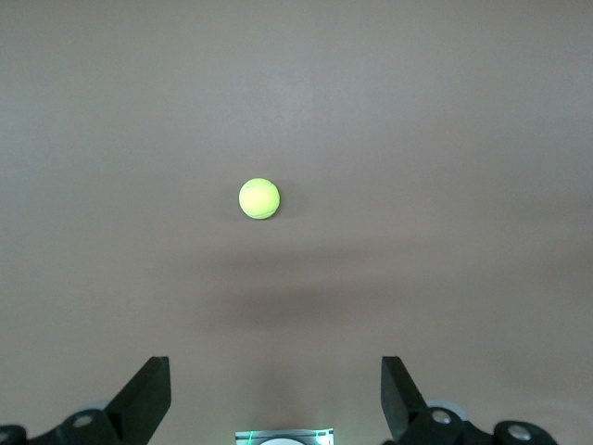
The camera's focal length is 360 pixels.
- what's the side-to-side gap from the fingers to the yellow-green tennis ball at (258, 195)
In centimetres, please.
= 5.6 to the left
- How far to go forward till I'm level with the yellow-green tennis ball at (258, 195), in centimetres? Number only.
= 41.9
